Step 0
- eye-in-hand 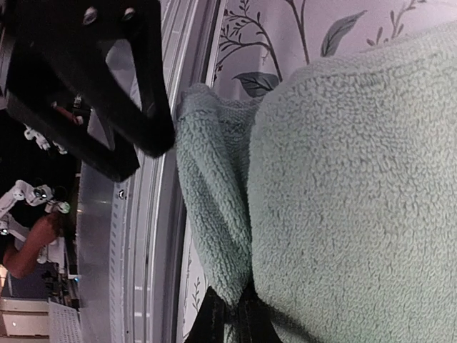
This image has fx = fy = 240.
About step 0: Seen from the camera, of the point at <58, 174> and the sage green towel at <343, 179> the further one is the point at <58, 174>.
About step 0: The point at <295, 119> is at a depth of 7.8 cm.
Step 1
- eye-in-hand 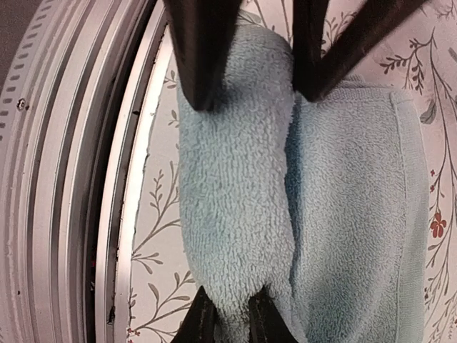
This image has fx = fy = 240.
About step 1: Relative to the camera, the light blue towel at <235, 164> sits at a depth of 8.0 cm.
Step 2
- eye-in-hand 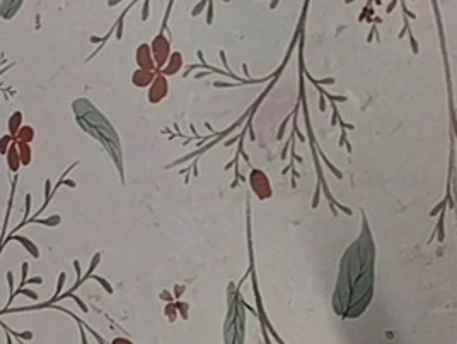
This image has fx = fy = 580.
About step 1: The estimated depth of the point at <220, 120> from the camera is 8.3 cm.
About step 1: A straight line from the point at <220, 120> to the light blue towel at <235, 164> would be 1.6 cm long.
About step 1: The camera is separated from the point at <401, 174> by 11.5 cm.
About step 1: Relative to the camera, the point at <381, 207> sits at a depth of 11.2 cm.
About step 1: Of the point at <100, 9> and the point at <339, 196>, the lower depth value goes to the point at <339, 196>.
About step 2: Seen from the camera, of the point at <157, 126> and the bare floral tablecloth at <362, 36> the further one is the point at <157, 126>.
